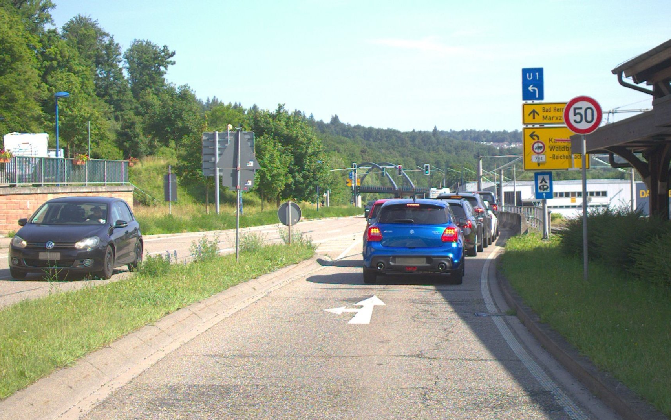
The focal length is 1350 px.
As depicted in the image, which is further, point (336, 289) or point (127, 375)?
point (336, 289)

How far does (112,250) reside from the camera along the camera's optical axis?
23.5 meters

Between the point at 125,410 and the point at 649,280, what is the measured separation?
12870mm

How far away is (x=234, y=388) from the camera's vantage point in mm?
10299

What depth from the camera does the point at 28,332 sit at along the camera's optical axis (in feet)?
38.4

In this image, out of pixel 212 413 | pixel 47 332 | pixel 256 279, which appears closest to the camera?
pixel 212 413

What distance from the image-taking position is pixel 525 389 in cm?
1027

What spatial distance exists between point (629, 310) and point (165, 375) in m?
6.43

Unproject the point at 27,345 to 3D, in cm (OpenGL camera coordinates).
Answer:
(-246, -108, -1076)

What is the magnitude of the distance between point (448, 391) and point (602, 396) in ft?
3.69

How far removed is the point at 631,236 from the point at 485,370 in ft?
37.7

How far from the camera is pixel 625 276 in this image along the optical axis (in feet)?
69.7

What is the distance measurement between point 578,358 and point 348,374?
2.04 m

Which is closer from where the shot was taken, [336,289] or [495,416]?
[495,416]

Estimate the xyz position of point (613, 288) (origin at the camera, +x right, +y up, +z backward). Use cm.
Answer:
(383, -107, -1854)

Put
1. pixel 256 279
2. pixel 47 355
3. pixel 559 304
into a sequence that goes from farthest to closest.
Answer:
1. pixel 256 279
2. pixel 559 304
3. pixel 47 355

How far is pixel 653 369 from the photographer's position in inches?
400

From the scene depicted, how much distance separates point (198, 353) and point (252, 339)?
4.43ft

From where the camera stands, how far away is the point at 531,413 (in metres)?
9.27

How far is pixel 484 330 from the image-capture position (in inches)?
588

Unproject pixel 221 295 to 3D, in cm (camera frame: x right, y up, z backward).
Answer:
(-149, -110, -1756)

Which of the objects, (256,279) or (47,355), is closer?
(47,355)

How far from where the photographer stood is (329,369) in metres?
11.3
